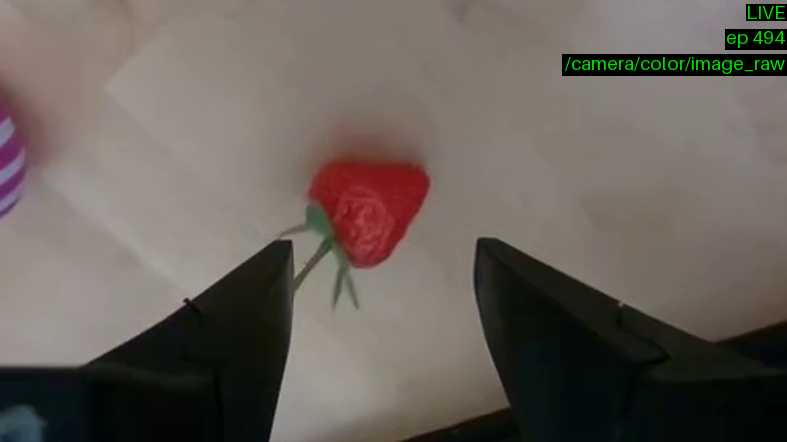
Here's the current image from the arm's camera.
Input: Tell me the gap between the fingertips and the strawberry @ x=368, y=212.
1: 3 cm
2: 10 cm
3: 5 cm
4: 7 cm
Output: 1
